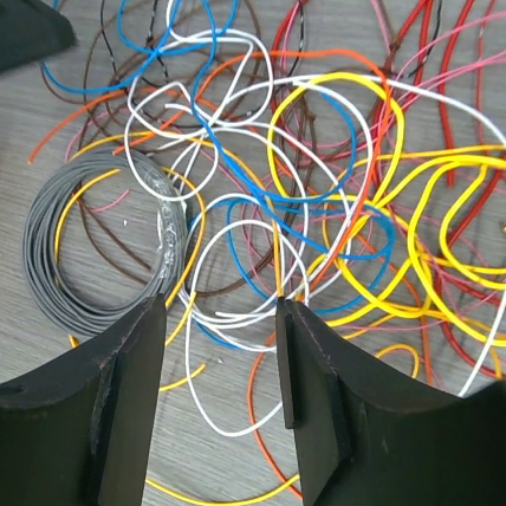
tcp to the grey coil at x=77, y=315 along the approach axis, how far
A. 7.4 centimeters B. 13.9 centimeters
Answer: A
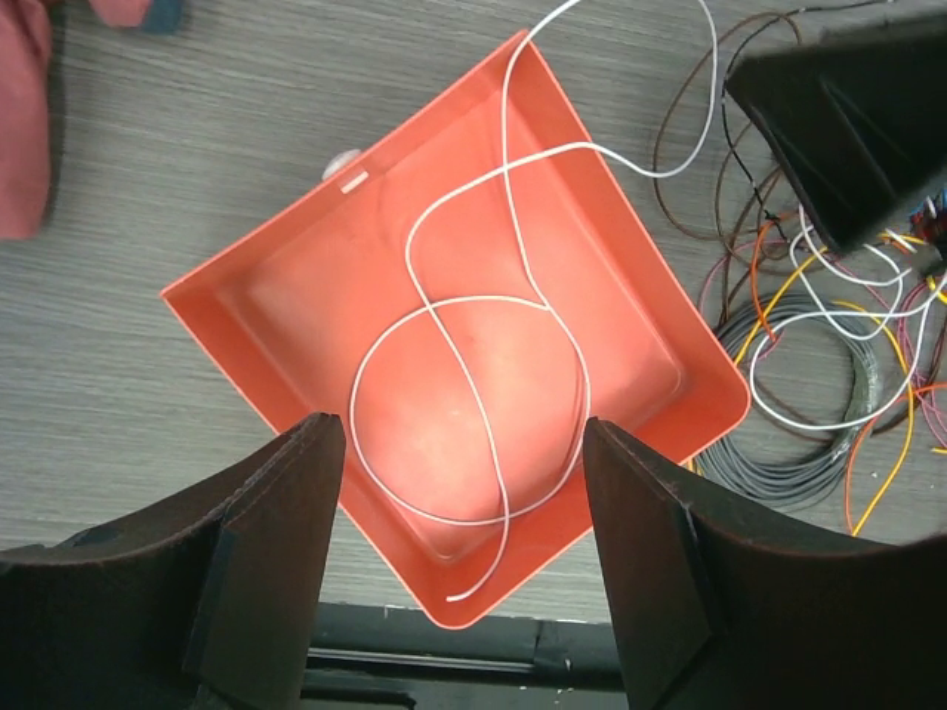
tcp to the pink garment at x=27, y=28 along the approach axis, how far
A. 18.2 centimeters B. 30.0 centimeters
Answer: A
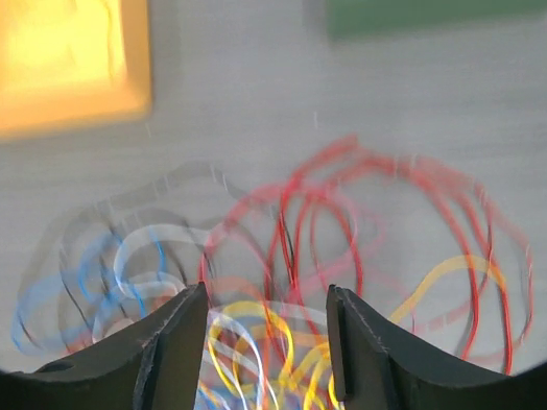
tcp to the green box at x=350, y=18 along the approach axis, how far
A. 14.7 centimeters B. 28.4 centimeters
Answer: B
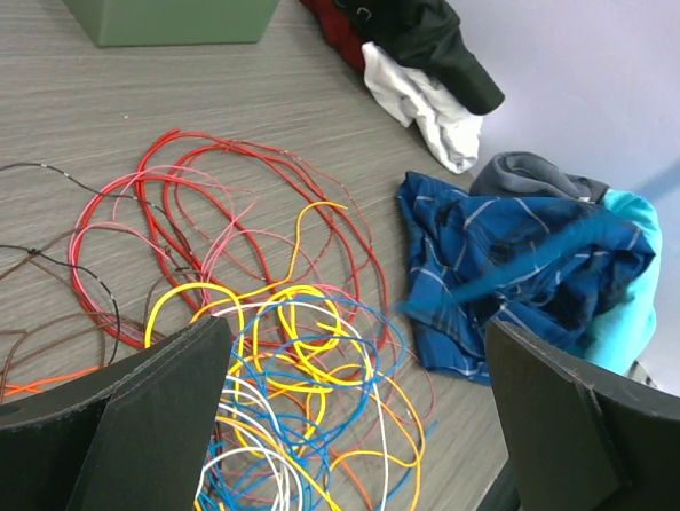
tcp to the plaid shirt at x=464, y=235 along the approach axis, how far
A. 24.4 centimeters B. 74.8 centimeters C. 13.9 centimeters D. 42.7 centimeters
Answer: A
